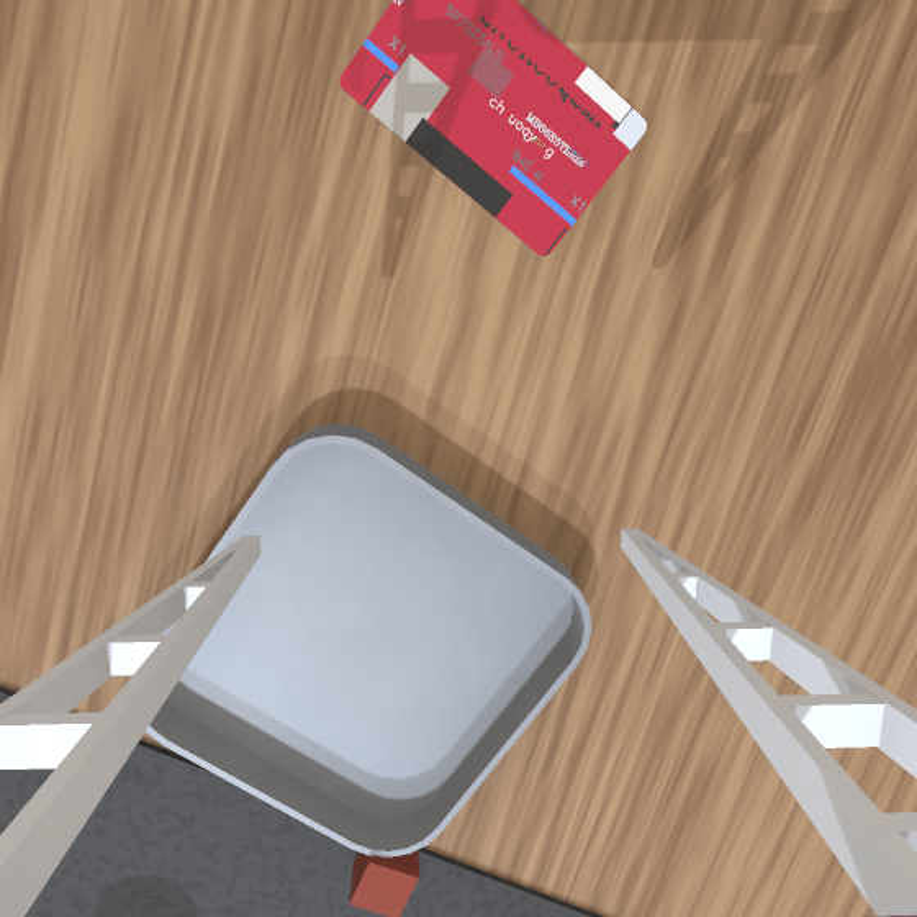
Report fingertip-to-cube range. The gap is 18 centimetres.
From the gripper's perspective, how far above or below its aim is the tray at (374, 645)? Roughly 7 centimetres down.
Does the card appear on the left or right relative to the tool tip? Pretty sure it's right.
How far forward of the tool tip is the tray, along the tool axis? Roughly 9 centimetres ahead of the tips.
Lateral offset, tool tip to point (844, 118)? My estimate is 13 centimetres to the right.
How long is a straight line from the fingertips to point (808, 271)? Point (808, 271) is 17 centimetres away.
